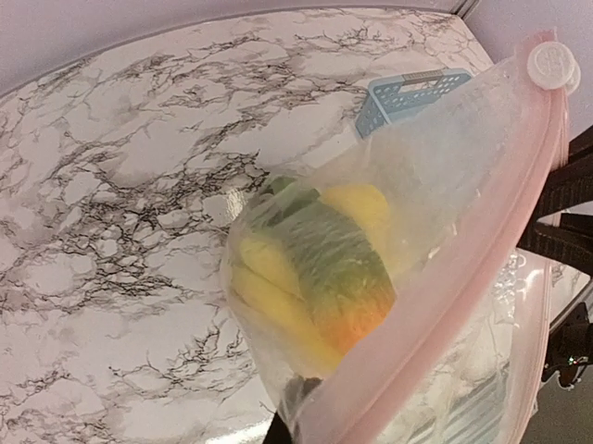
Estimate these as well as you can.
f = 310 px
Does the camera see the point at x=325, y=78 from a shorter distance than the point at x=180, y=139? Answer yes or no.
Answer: no
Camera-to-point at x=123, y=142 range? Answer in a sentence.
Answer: That's 0.366 meters.
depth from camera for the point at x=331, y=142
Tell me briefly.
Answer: 0.421 meters.
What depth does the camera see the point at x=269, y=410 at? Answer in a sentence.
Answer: It's roughly 0.322 meters from the lens.
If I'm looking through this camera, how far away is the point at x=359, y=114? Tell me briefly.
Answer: Around 0.443 meters.
